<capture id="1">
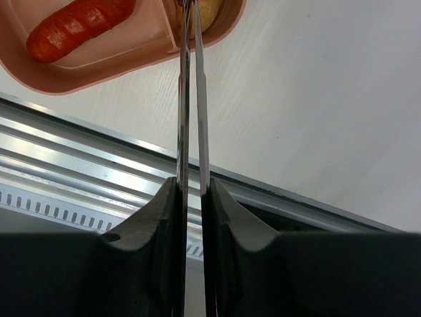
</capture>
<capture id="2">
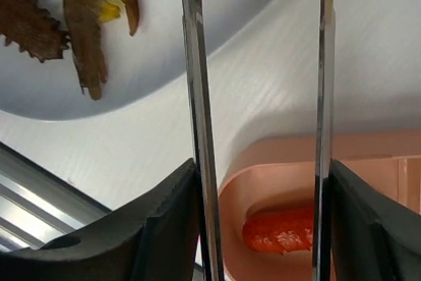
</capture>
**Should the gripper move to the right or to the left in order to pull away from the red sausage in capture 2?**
left

